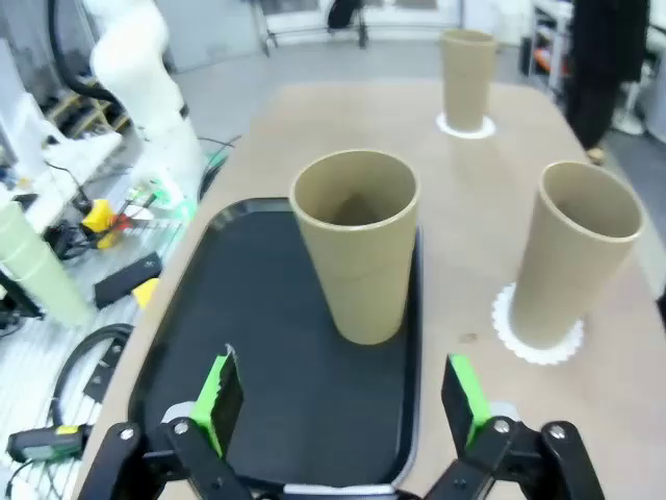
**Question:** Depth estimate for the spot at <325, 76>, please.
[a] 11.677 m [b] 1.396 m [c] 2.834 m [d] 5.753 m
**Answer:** c

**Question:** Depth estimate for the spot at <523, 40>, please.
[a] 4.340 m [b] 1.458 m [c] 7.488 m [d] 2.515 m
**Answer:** d

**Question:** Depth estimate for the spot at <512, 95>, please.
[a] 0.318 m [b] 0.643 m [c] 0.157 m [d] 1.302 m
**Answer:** b

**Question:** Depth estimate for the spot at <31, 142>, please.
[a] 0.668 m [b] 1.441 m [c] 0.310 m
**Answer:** a

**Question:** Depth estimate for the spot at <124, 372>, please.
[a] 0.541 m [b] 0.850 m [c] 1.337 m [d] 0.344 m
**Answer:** d

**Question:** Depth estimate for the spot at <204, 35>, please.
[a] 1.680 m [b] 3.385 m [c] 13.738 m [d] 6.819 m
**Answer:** b

